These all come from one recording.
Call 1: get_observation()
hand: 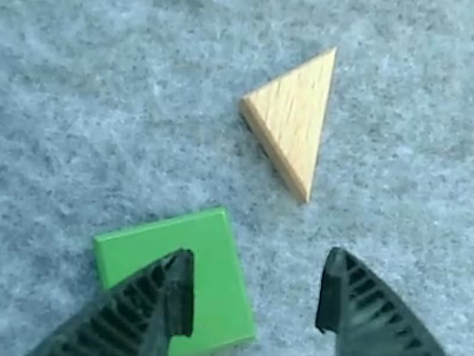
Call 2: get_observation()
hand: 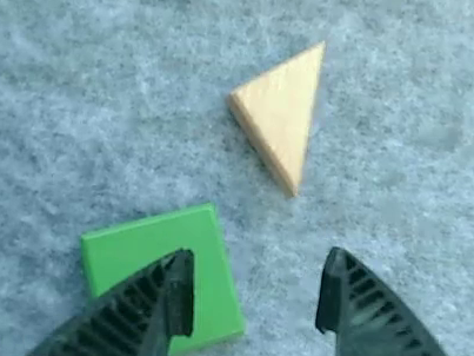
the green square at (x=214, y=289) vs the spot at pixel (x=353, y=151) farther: The spot at pixel (x=353, y=151).
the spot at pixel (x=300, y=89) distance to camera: 0.15 meters.
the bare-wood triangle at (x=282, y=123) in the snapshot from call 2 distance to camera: 0.15 meters.
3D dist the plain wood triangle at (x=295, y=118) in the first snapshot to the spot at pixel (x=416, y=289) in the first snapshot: 0.06 meters.
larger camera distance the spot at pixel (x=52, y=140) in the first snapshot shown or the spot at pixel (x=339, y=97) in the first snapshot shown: The spot at pixel (x=339, y=97) in the first snapshot shown.
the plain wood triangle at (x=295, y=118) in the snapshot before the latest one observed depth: 0.15 meters.
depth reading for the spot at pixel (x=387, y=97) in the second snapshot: 0.17 meters.
